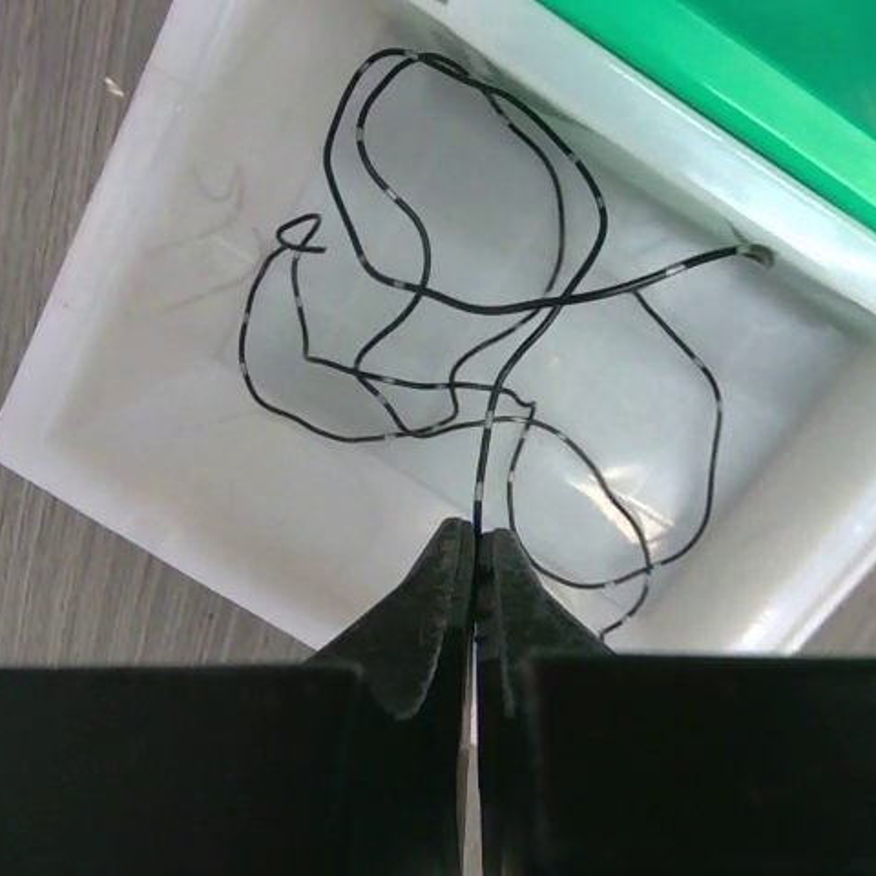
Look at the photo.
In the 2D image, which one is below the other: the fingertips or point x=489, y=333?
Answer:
The fingertips appear below point x=489, y=333 in the 2D image.
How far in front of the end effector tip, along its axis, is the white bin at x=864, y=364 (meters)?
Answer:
The approach-axis offset between the TCP and the white bin at x=864, y=364 is 0.060 meters.
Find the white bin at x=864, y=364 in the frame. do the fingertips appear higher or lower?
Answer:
The fingertips are lower in the frame.
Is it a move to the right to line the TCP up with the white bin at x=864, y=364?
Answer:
Yes.
